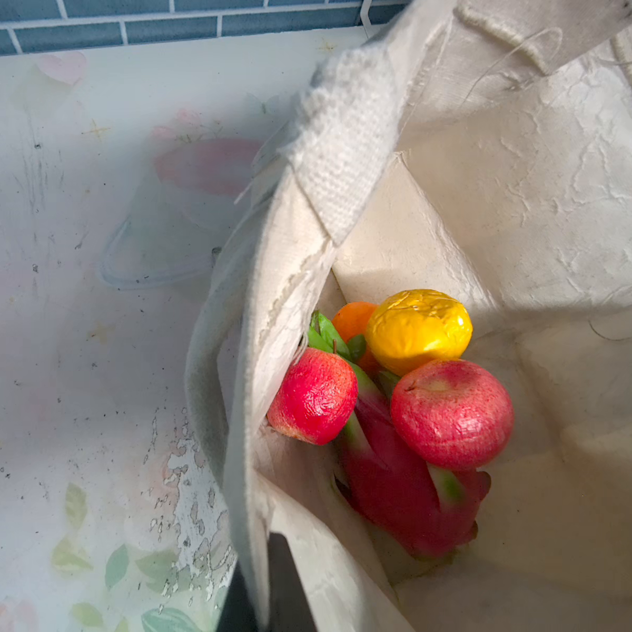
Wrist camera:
**Question:** Should a centred tool travel towards or away from the left side of the frame to grab the grocery bag at column 530, row 159?
**Answer:** away from

**Question:** Should a person facing the camera turn left to look at the grocery bag at column 530, row 159?
**Answer:** yes

